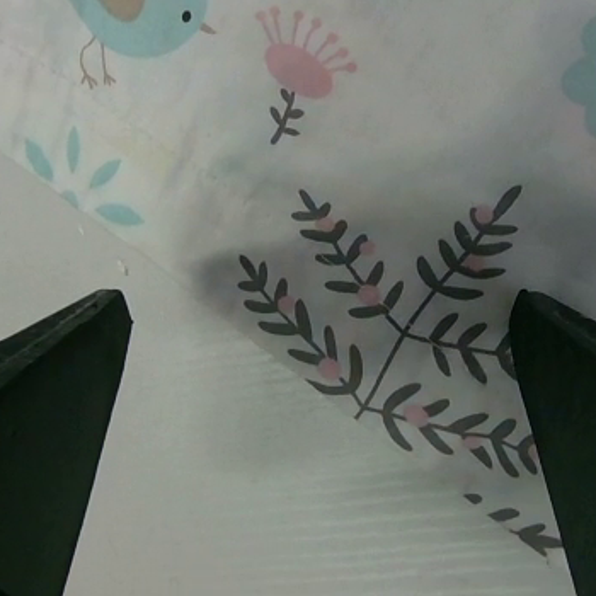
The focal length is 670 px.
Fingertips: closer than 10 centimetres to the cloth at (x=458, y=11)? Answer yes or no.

yes

